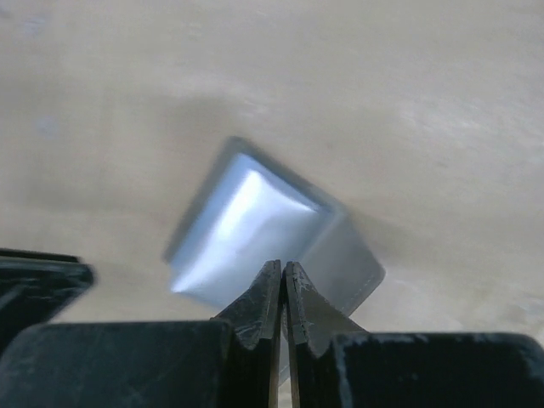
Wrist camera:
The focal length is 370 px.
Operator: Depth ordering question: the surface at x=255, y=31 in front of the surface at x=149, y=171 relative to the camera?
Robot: Yes
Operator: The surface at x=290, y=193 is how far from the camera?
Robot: ~23.8 cm
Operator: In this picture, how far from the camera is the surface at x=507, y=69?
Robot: ~19.5 cm
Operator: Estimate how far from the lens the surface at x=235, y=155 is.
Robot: ~24.4 cm
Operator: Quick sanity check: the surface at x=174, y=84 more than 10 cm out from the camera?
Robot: Yes
